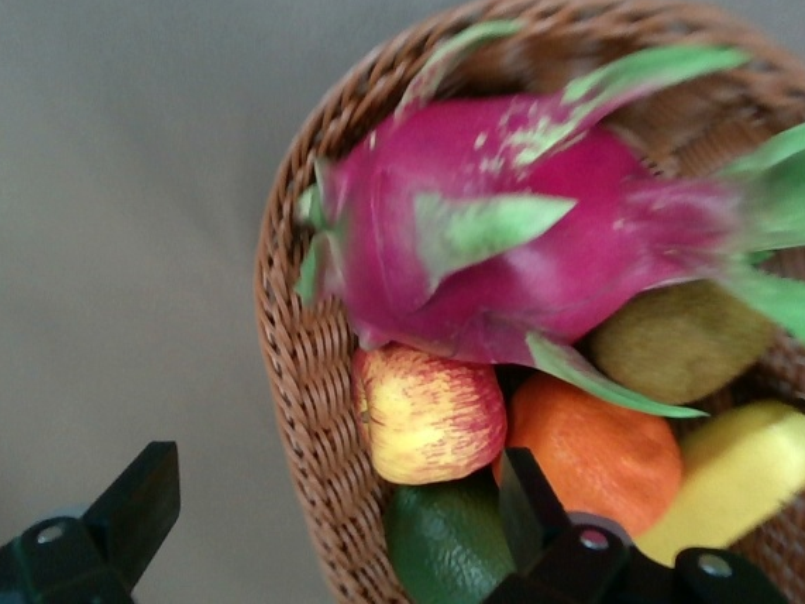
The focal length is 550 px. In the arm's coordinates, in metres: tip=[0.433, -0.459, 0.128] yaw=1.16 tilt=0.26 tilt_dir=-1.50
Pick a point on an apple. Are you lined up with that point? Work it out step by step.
Apple: pixel (432, 412)
Spot straight below the gripper: (382, 398)
Gap right in the image ≈ 0.020 m
Gap up in the image ≈ -0.004 m
Image right, in the arm's axes = (cos(yaw), sin(yaw)) = (cos(1.16), sin(1.16)) = (0.399, 0.917)
Image up, in the arm's axes = (-sin(yaw), cos(yaw)) = (-0.917, 0.399)
Move = gap right × image right + gap up × image up = 0.020 × (0.399, 0.917) + (-0.004) × (-0.917, 0.399) = (0.012, 0.017) m
Goal = tip + move = (0.433, -0.459) + (0.012, 0.017) = (0.445, -0.442) m
Distance to move = √(0.012² + 0.017²) = 0.021 m
Lined up (within 0.02 m)? 0.021 ≥ 0.02, so no
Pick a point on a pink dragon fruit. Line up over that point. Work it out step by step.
Pink dragon fruit: pixel (485, 226)
Spot straight below the gripper: (382, 398)
Gap right in the image ≈ 0.041 m
Gap up in the image ≈ 0.076 m
Image right, in the arm's axes = (cos(yaw), sin(yaw)) = (cos(1.16), sin(1.16)) = (0.399, 0.917)
Image up, in the arm's axes = (-sin(yaw), cos(yaw)) = (-0.917, 0.399)
Move = gap right × image right + gap up × image up = 0.041 × (0.399, 0.917) + 0.076 × (-0.917, 0.399) = (-0.053, 0.068) m
Goal = tip + move = (0.433, -0.459) + (-0.053, 0.068) = (0.380, -0.391) m
Distance to move = √((-0.053)² + 0.068²) = 0.086 m
Already lined up (within 0.02 m)? 0.086 ≥ 0.02, so no
